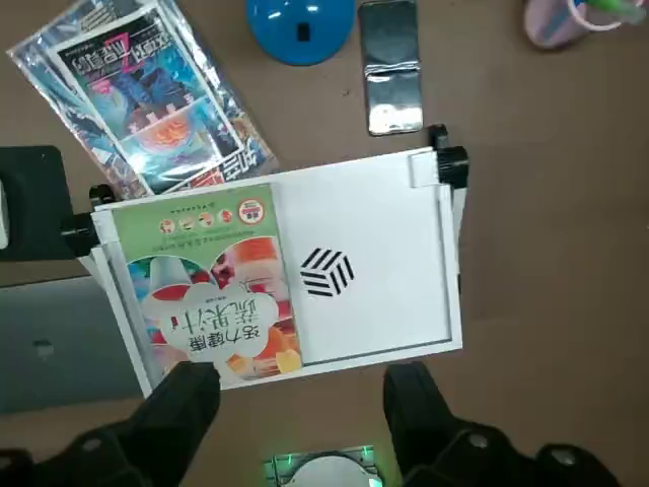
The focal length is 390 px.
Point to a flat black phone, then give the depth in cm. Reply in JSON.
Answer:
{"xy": [390, 66], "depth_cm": 52.5}

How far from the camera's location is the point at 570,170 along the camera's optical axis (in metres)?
0.58

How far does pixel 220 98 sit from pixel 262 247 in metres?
0.22

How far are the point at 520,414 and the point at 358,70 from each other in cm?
63.5

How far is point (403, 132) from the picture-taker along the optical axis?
55.1cm

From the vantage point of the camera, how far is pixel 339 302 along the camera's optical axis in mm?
495

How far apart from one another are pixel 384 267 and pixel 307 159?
193mm

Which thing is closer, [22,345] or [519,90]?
[519,90]

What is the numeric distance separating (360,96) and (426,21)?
0.13 meters

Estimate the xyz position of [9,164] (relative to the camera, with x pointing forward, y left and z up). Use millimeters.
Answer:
(539, 441, 115)

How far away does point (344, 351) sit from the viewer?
0.52 metres

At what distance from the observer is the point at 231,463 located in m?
0.69

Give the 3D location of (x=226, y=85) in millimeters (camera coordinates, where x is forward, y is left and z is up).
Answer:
(521, 135, 216)

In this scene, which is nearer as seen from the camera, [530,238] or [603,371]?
[530,238]

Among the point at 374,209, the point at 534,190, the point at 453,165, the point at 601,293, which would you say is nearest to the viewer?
the point at 453,165

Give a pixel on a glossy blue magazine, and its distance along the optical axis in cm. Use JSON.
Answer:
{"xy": [141, 95], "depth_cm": 49.9}

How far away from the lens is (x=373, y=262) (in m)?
0.48

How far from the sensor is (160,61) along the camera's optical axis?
50.0 cm

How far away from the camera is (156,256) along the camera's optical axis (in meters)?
0.45
